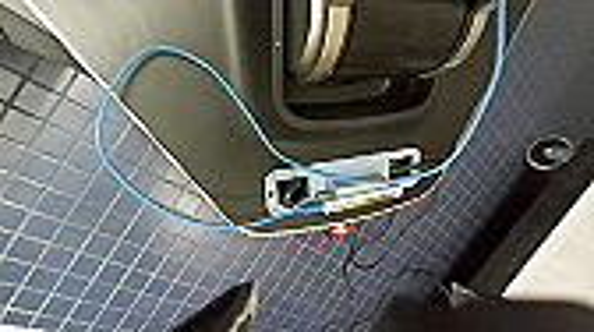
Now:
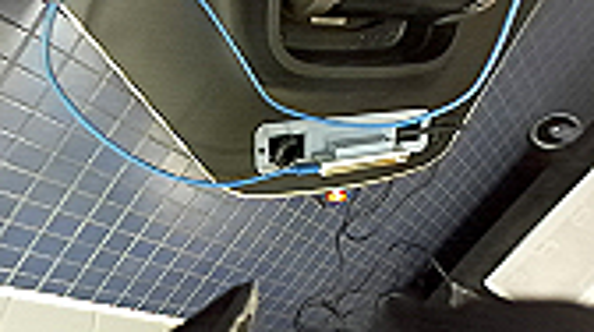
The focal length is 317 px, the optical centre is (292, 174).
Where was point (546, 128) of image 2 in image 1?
[539, 150]
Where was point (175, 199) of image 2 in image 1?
[188, 237]
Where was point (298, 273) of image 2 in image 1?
[309, 305]
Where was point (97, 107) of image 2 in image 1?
[118, 156]
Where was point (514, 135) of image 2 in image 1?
[510, 159]
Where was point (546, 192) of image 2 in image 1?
[546, 212]
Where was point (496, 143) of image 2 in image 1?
[493, 166]
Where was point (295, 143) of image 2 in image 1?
[300, 185]
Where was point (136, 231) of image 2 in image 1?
[153, 269]
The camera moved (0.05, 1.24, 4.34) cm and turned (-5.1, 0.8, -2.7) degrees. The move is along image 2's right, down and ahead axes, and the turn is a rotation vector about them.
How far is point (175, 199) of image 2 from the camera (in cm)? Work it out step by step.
Same point in image 1: (188, 237)
Lens distortion: small
Corrected for the turn = (188, 237) rotated by (5.1, -0.8, 2.7) degrees = (182, 203)
Disparity in x = 182 − 175 = 7 px, too small to triangulate
Estimated depth ≈ 66.9 cm
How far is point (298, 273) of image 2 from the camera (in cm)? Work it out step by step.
Same point in image 1: (309, 305)
Lens distortion: small
Corrected for the turn = (309, 305) rotated by (5.1, -0.8, 2.7) degrees = (299, 274)
Disparity in x = 299 − 298 = 1 px, too small to triangulate
Estimated depth ≈ 94.5 cm
